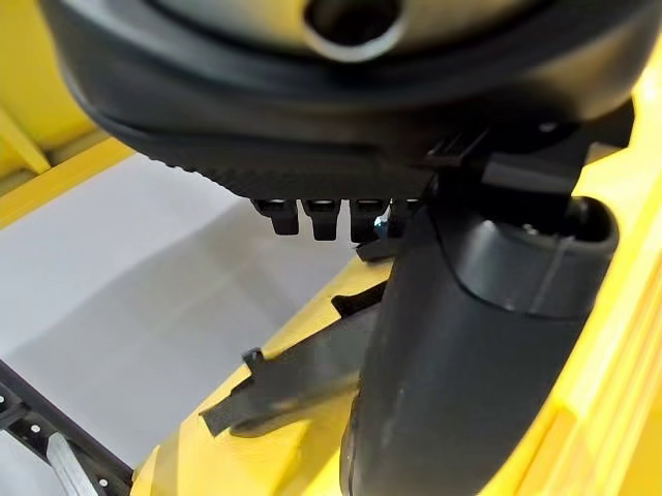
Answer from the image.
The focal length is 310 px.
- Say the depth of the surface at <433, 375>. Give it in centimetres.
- I'd estimate 7.3 centimetres.
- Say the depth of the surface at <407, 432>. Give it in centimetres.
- I'd estimate 8.1 centimetres.
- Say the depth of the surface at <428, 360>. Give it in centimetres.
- I'd estimate 7.2 centimetres.
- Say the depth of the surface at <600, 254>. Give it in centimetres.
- I'd estimate 5.8 centimetres.
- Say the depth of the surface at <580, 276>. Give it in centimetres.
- I'd estimate 6.0 centimetres.
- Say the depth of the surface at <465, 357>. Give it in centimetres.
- I'd estimate 7.0 centimetres.
